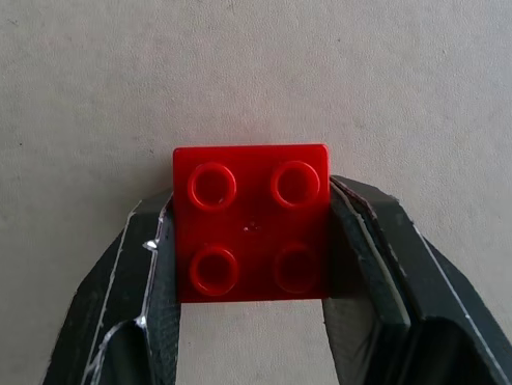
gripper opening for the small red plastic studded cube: 3.0 cm
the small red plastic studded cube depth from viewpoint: 8.1 cm
